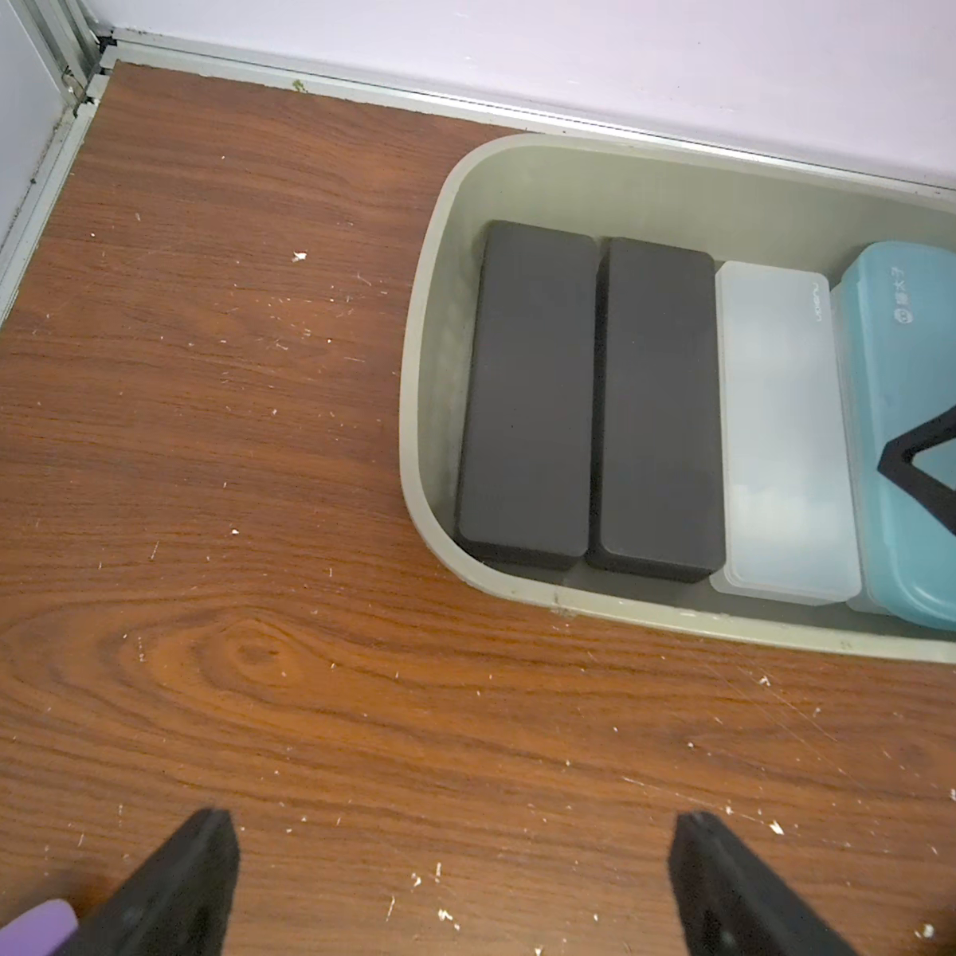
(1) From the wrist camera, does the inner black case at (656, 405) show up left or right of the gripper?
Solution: right
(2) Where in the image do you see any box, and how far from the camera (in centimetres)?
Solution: (681, 178), 32.1 centimetres
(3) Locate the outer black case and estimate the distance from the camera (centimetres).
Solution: (523, 387), 29.7 centimetres
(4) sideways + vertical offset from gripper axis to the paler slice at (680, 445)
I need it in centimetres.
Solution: Not found
